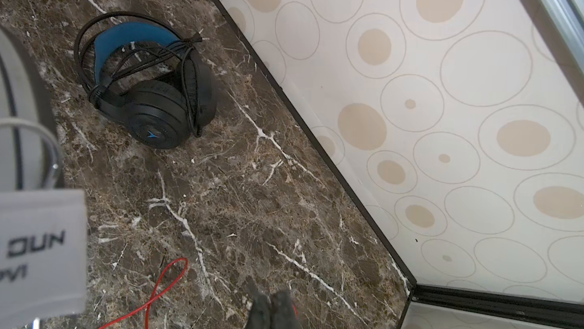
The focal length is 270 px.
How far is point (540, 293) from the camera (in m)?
0.503
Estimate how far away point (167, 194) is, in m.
0.432
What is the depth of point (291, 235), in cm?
52.6
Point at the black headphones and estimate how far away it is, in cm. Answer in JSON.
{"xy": [165, 108], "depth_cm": 36.4}
